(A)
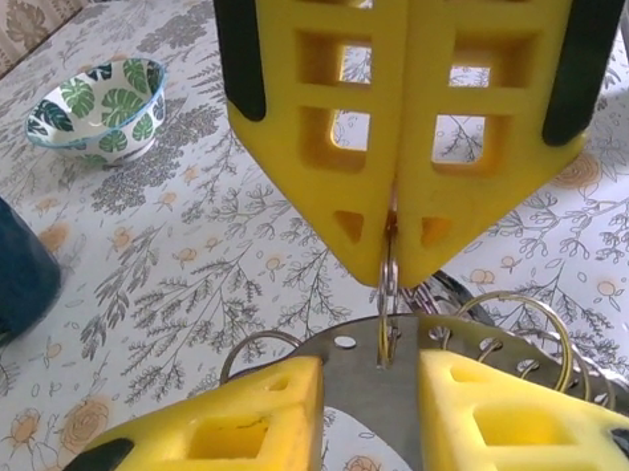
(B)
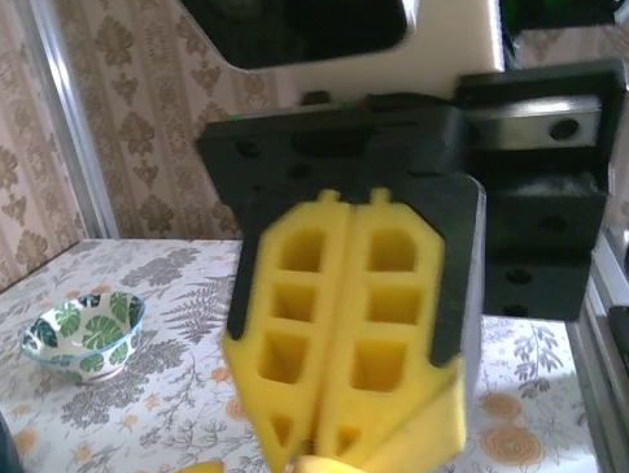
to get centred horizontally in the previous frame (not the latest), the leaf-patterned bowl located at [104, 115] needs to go right.
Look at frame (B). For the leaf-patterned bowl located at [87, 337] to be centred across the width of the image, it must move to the right.
